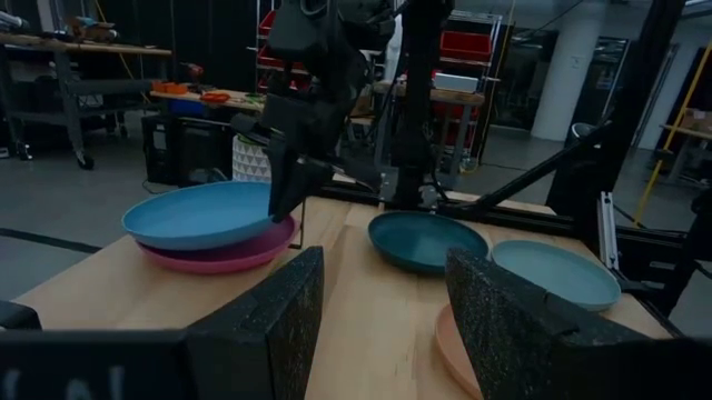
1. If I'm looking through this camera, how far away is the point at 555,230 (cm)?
approx. 73.4 cm
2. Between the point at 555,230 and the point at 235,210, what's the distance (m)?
approx. 0.622 m
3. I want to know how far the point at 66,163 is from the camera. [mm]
approx. 3071 mm
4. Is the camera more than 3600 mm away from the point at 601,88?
yes
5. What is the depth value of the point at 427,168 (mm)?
approx. 741 mm
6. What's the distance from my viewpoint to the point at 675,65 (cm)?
approx. 419.9 cm
